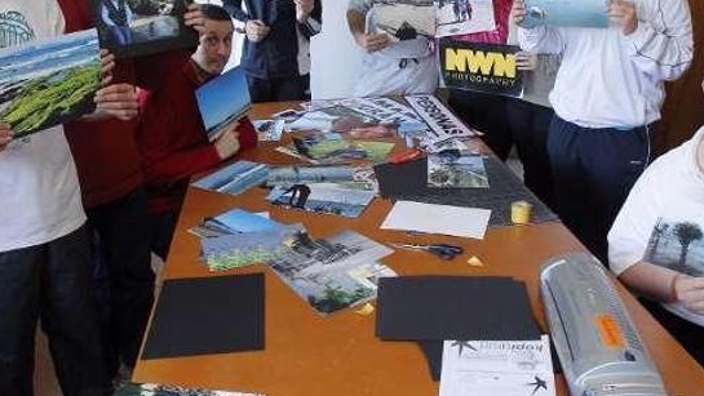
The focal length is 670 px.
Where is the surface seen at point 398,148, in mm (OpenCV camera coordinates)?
(161, -170, 2296)

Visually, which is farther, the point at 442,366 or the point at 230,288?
the point at 230,288

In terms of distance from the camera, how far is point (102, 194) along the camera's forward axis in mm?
1947

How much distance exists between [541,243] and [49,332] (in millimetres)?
1345

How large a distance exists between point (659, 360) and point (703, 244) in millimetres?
268

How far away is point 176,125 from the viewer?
219 centimetres

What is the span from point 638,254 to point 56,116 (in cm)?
135

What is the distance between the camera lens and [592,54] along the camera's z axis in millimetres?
2125

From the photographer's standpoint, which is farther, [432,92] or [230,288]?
[432,92]

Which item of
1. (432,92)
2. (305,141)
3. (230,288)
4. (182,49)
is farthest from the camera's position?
(432,92)

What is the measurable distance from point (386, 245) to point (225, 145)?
0.86 m

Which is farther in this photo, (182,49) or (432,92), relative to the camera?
(432,92)

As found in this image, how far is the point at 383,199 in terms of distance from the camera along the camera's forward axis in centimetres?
189

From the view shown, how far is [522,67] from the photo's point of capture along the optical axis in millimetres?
2416

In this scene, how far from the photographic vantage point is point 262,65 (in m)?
3.09

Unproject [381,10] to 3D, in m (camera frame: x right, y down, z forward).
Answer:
(0.13, -0.79, 2.76)

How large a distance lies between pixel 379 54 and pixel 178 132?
43.6 inches

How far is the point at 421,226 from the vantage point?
171 centimetres

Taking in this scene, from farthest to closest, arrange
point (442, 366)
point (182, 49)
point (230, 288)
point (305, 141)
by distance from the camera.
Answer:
point (305, 141) > point (182, 49) > point (230, 288) > point (442, 366)

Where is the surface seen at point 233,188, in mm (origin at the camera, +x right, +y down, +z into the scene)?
(-352, -29, 2001)

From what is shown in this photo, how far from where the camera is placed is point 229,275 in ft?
4.96

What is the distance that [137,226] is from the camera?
2129 mm

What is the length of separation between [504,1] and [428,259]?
54.2 inches
